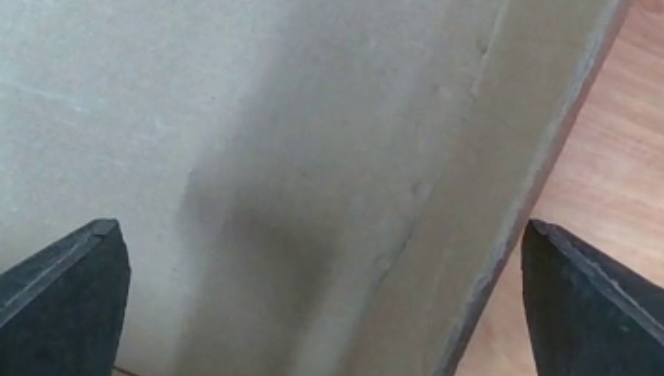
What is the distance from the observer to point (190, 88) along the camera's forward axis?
0.574ft

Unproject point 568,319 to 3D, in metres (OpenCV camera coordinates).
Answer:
(0.035, 0.020, 0.121)

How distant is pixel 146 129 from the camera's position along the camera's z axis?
17.7 centimetres

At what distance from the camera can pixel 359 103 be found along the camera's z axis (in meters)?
0.175

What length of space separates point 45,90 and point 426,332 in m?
0.098

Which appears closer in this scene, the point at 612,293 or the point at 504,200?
the point at 612,293

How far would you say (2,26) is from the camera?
0.566ft

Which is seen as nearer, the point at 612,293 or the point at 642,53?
the point at 612,293

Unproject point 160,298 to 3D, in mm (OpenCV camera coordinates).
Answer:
(-40, 25, 186)

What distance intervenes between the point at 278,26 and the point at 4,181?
71 millimetres

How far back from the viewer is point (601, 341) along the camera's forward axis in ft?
0.353

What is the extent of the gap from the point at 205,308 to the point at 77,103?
5.5 cm

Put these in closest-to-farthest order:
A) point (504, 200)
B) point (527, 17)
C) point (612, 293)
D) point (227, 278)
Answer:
point (612, 293), point (504, 200), point (527, 17), point (227, 278)

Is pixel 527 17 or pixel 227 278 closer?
pixel 527 17

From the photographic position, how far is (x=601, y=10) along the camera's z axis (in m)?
0.121

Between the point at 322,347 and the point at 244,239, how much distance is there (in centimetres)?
3.1

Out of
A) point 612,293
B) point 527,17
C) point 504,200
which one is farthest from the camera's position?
point 527,17

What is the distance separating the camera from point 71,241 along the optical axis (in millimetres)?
132

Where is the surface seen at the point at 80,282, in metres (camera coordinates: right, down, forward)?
(-0.038, 0.014, 0.121)

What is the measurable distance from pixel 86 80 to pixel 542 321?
10.8 cm

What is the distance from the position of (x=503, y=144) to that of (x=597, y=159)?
0.143ft

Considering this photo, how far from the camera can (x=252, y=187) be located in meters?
0.180

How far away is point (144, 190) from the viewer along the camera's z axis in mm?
180
